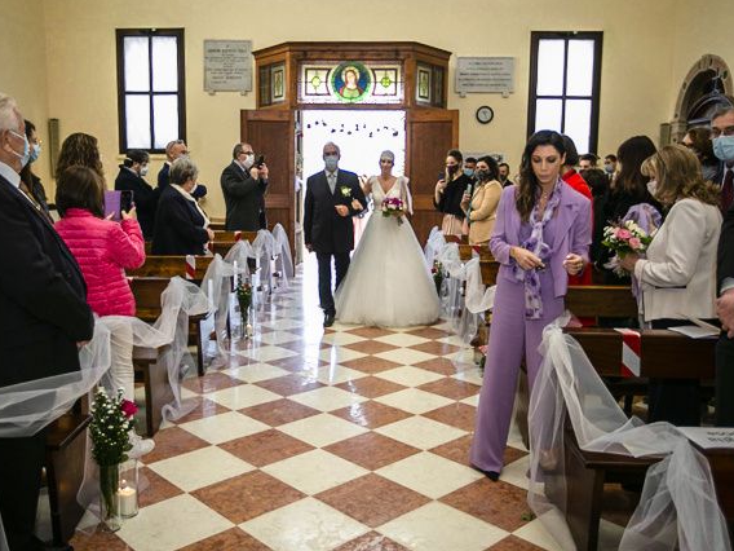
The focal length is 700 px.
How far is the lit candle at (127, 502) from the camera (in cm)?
297.5
